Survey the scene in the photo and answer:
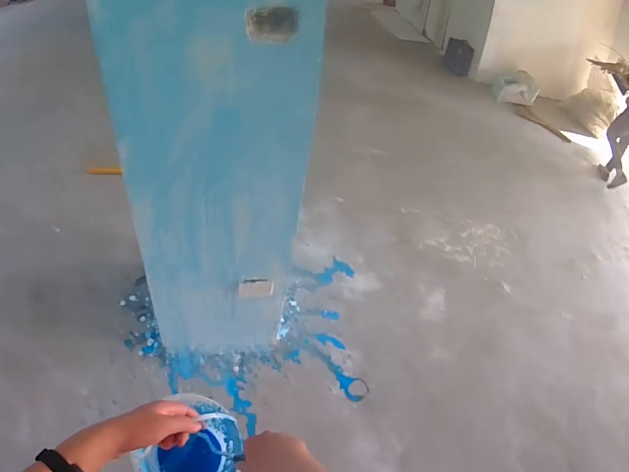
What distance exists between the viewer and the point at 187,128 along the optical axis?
37.00 inches

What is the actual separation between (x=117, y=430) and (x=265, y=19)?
2.601 feet

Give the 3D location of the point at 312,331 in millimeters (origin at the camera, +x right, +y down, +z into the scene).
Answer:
(-1, 421, 1875)

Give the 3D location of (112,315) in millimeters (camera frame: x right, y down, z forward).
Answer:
(-892, 357, 1732)

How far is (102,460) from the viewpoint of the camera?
0.387 m

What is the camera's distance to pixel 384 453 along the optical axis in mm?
1556

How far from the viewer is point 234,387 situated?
1621mm

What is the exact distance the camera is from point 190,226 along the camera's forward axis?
1179 mm

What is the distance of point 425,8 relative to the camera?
15.327ft

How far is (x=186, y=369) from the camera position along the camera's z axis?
5.389ft

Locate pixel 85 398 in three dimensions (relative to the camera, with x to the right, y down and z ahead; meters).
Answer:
(-0.906, 0.670, 1.467)

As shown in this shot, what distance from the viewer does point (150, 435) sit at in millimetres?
430

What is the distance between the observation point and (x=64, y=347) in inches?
62.89
